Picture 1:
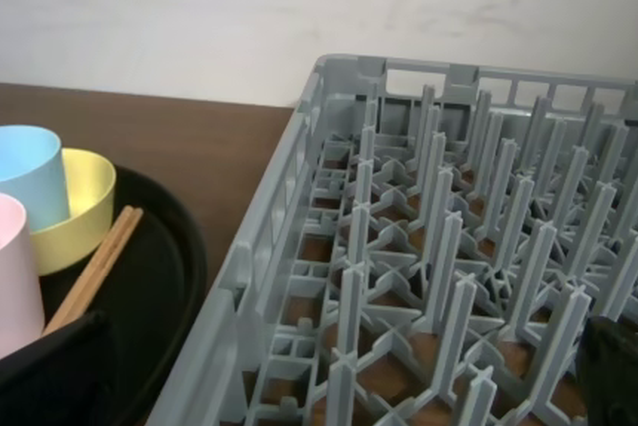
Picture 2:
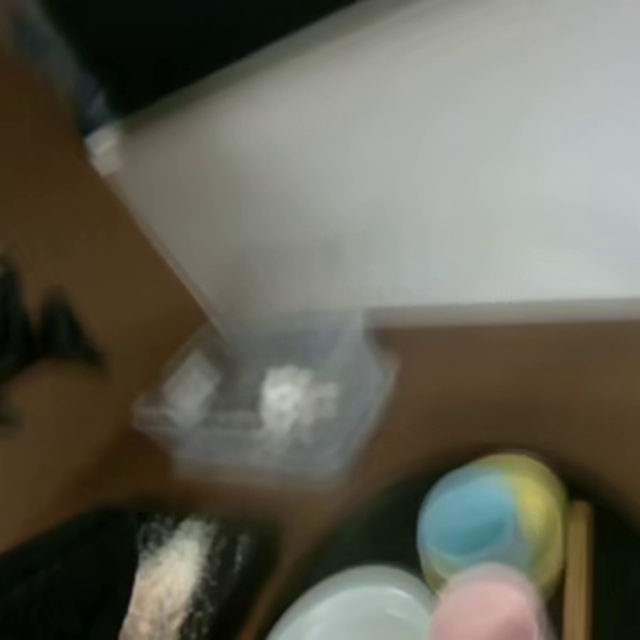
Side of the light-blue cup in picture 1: left.
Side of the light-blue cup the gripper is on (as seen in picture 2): left
